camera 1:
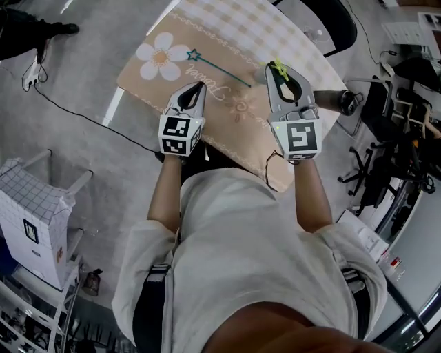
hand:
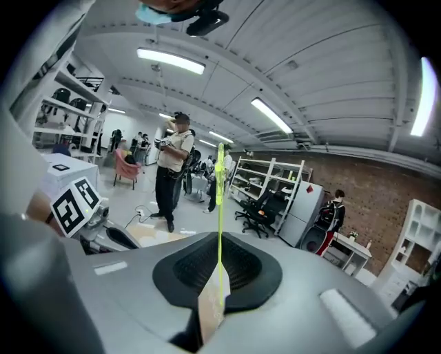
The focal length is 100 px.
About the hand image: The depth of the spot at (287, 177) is 3.0 metres.
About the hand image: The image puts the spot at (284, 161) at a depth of 3.2 metres.
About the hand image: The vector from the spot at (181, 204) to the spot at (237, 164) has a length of 3.2 metres.
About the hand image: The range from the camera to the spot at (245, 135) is 4.3 metres.
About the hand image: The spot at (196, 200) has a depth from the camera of 3.1 metres.
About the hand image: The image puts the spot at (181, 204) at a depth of 2.5 metres.
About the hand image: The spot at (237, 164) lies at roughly 4.7 metres from the camera.
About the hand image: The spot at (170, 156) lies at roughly 1.3 metres from the camera.
